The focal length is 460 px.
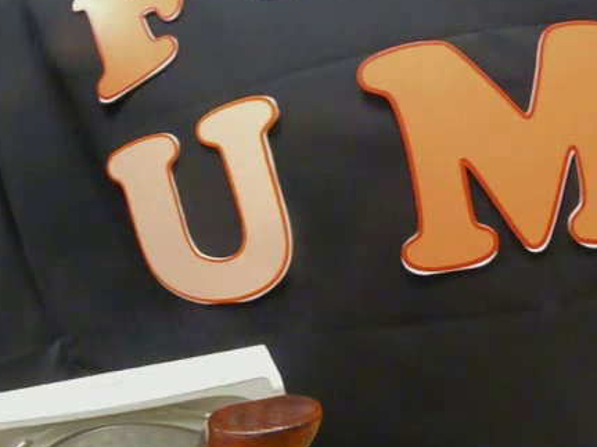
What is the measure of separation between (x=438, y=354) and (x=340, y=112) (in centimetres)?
38.7

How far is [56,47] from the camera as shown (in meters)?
0.721

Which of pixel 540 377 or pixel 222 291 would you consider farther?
pixel 222 291

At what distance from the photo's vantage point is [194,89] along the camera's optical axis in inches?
25.21

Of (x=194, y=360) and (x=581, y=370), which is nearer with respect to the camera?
(x=194, y=360)

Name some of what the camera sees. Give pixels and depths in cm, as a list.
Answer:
- cooker lid (104,444): 23.0 cm

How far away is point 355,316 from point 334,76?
36.9cm

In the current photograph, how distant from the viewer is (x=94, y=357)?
0.738m

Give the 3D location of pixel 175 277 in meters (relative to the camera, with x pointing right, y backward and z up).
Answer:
(-0.194, -0.670, -0.096)

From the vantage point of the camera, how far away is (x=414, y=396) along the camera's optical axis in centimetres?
55.9

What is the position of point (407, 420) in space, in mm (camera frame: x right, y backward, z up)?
(169, -562, -312)

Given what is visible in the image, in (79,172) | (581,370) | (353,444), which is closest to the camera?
(581,370)

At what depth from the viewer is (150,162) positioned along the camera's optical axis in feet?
2.185

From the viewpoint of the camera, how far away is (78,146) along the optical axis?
726 mm

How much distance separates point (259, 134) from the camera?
60.8 cm

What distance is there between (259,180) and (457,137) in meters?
0.278

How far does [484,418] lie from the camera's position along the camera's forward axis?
523 mm

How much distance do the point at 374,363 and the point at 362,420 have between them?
10.8cm
